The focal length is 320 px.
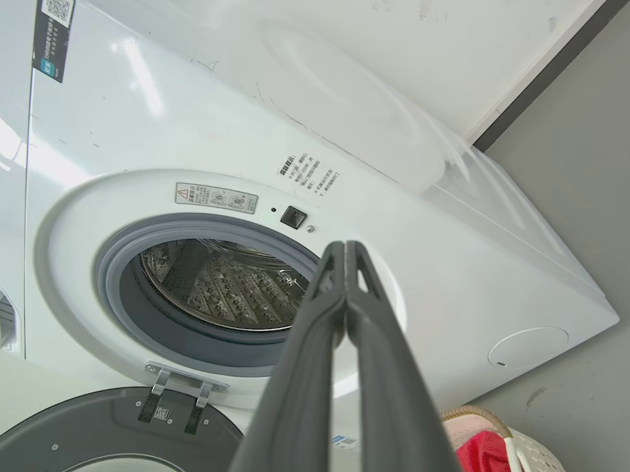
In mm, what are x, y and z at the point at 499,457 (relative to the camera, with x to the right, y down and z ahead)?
(244, 295, 406)

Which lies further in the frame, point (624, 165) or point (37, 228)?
point (624, 165)

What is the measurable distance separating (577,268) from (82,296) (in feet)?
2.38

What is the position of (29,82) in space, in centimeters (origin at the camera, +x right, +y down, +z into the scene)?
(-22.8, -12.3, 26.4)

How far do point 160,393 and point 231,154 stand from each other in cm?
46.4

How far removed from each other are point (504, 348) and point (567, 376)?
0.12m

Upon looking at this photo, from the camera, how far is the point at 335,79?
0.45 m

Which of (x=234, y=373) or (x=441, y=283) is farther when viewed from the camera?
(x=234, y=373)

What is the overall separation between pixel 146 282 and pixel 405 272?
1.365 ft

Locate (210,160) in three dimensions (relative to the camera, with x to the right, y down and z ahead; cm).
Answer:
(-9.2, -6.7, 29.2)

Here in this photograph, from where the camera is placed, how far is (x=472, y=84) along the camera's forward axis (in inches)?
30.19

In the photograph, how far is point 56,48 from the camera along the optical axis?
0.25 m

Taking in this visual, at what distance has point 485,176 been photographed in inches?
23.15

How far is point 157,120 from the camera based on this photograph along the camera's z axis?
274 mm

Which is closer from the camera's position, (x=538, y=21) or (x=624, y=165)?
(x=624, y=165)

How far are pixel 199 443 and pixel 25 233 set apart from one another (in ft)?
1.32

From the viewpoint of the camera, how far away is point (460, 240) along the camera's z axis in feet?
1.08

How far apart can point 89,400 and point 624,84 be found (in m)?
1.09

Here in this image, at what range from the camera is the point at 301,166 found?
0.29 metres

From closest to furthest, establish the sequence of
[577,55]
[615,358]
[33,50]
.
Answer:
1. [33,50]
2. [615,358]
3. [577,55]

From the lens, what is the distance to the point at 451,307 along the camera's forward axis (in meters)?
0.40

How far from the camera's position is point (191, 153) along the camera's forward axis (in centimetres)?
29.0

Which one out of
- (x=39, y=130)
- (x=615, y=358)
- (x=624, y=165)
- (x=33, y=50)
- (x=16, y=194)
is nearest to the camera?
(x=33, y=50)
